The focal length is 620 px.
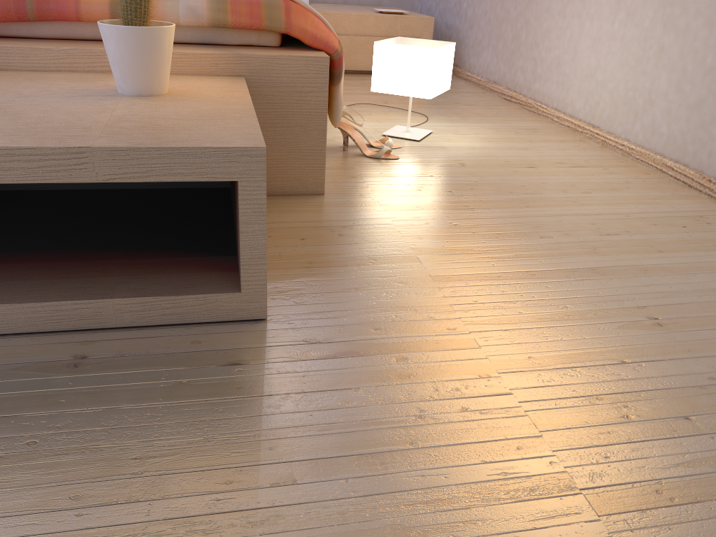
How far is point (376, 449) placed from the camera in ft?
2.63

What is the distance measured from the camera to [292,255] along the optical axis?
1318 mm

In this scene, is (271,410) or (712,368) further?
(712,368)

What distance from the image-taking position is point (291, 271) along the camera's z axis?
125 cm

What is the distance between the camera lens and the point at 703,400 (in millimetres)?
939

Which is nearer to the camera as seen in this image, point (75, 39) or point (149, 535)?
point (149, 535)

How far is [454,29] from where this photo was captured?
3.82m

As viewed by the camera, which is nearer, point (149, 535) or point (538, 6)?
point (149, 535)

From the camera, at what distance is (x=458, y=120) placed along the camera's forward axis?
2.63 meters

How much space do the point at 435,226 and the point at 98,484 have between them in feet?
3.28

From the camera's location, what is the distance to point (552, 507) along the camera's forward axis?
2.40ft

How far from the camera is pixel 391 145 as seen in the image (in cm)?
214

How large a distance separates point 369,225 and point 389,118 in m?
1.22

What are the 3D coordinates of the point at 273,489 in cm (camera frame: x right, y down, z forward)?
(-10, 26, 73)

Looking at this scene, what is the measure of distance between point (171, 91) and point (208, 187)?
0.28 meters

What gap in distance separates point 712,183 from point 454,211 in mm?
849

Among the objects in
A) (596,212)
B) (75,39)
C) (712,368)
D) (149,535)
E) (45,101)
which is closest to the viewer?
(149,535)

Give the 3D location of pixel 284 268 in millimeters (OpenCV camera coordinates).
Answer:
(-149, 1, 1260)

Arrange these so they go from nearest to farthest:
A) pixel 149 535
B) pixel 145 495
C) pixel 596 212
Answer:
pixel 149 535 < pixel 145 495 < pixel 596 212

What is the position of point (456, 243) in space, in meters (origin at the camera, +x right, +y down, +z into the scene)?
(0.23, -0.06, 1.43)

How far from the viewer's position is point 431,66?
82.6 inches

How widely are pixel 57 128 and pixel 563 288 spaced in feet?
3.16

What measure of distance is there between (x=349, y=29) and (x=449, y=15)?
77 cm
